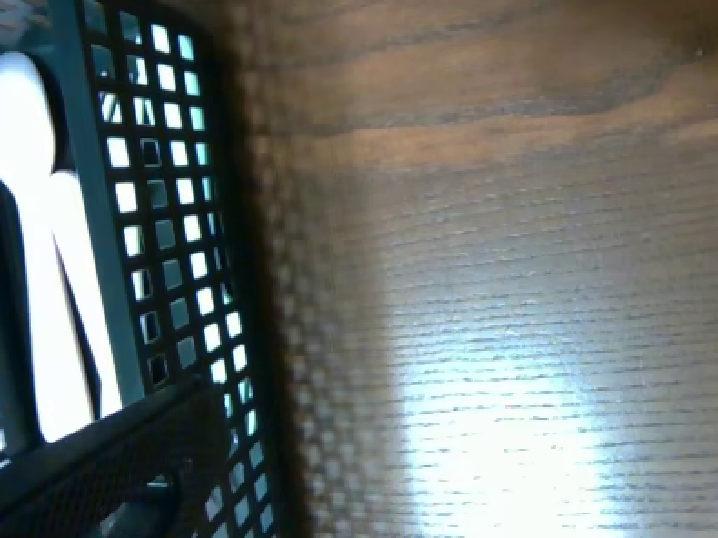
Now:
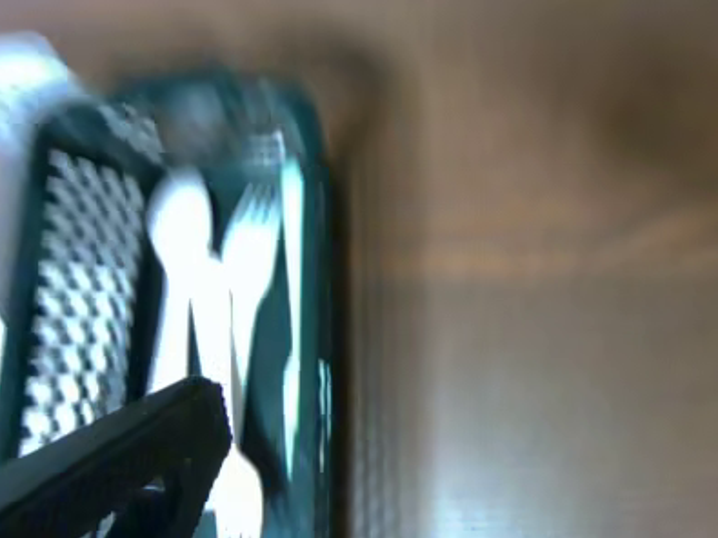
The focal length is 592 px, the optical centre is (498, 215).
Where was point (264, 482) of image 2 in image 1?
hidden
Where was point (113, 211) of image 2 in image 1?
out of view
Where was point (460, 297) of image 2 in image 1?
[411, 194]
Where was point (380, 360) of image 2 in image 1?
[314, 288]
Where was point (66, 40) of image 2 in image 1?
out of view
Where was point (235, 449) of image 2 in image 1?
hidden
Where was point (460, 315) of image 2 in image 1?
[413, 221]
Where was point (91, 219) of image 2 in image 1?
out of view
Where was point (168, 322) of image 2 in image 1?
[29, 263]
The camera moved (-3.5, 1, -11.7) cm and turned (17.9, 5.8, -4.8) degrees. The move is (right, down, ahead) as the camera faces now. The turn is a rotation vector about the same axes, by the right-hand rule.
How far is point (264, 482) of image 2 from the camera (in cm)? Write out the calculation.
Same point in image 1: hidden, so can't triangulate
Estimated depth ≈ 29.7 cm
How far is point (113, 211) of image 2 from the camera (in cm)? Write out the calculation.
Same point in image 1: out of view, so can't triangulate
Estimated depth ≈ 30.0 cm
